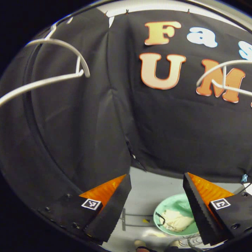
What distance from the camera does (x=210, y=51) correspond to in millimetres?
440

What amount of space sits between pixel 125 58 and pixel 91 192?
0.918 meters

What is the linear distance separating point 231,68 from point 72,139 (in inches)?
47.06

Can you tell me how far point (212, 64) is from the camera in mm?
484

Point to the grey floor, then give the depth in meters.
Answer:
[147, 190], 1.064 meters

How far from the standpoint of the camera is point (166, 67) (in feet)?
2.091

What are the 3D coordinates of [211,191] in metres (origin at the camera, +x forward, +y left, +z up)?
(0.069, -0.079, -0.077)

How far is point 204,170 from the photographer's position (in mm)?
809

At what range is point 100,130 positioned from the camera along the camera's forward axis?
2.779 feet

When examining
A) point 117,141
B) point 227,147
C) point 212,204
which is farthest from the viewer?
point 117,141

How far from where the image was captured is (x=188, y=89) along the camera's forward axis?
25.09 inches

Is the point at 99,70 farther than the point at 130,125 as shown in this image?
No

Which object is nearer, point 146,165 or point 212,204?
point 212,204

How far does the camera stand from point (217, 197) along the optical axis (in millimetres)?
54

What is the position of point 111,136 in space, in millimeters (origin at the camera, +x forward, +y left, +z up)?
(966, 125, -103)

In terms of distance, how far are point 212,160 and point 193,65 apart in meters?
0.909

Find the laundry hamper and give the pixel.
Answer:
(178, 210)

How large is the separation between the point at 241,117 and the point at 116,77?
1.026 m

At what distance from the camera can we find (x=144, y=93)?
2.597ft
